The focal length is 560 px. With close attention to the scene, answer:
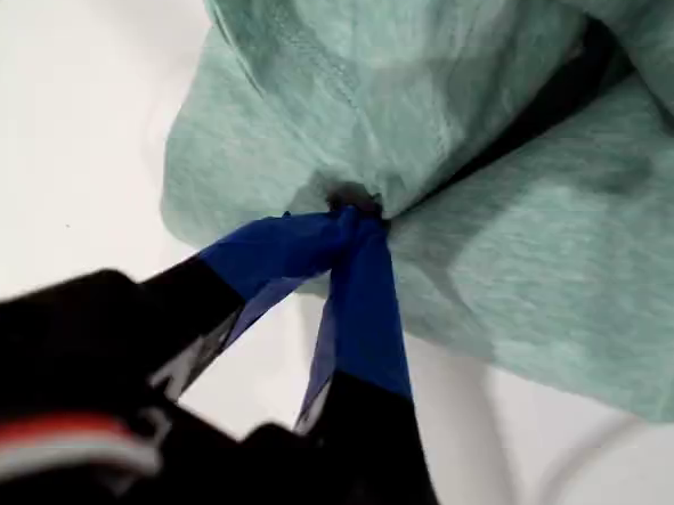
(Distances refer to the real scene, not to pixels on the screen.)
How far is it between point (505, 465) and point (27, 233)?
0.936ft

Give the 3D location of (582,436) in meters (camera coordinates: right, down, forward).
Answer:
(0.075, 0.057, 0.174)

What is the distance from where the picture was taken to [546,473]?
180mm

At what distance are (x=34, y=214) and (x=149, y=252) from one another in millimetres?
97

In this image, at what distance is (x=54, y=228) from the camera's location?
31.5 cm

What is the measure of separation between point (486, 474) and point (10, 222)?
0.298 metres

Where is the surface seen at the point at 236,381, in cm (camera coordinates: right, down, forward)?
(-4.3, 5.6, 24.2)

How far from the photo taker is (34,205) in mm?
323

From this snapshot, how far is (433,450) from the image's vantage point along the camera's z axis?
199 millimetres

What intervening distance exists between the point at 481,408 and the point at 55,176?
257 mm

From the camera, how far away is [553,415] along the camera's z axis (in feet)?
0.581

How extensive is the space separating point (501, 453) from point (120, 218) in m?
0.210

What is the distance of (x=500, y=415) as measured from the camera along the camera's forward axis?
0.186 metres

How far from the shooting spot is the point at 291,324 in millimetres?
226

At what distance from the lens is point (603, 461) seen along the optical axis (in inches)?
6.75

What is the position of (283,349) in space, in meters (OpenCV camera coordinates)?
(-0.022, 0.040, 0.229)

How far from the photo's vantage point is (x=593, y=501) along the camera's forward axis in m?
0.174

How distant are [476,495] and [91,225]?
0.749 ft
